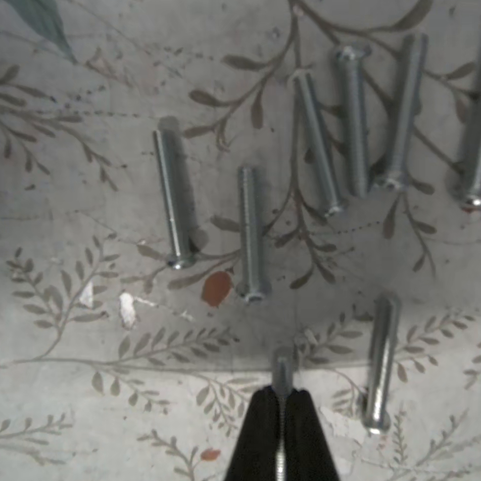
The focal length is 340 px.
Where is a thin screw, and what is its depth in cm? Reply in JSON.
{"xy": [180, 259], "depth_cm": 9.1}
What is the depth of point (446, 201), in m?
0.094
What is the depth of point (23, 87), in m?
0.079
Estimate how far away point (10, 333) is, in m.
0.098
